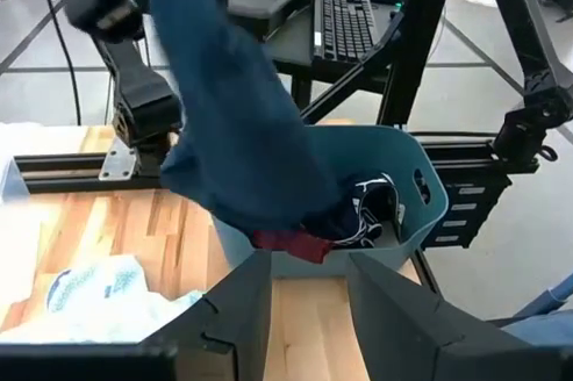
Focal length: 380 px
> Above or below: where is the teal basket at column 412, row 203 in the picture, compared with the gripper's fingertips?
Above
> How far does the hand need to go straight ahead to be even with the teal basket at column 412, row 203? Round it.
37 centimeters
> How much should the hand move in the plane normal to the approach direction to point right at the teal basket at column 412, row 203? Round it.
Right by 17 centimeters, down by 12 centimeters
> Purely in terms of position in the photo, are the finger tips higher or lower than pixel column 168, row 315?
Higher
